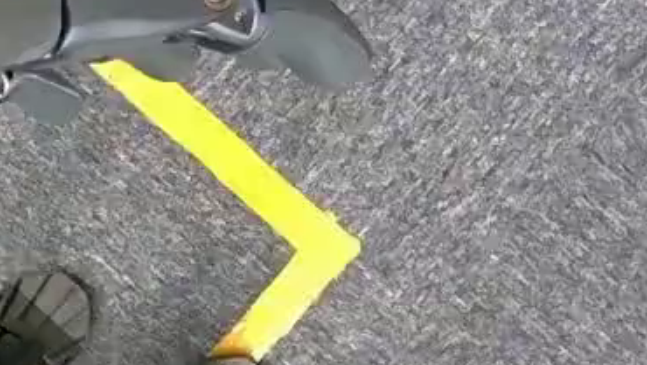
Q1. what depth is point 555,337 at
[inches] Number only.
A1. 24.5

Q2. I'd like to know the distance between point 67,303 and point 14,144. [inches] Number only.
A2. 5.2

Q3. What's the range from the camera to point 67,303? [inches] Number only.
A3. 21.9

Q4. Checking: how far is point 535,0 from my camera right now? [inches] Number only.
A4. 24.7

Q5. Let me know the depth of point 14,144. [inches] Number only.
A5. 22.0

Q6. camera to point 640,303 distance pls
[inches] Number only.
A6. 24.9

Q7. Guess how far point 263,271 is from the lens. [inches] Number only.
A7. 23.1

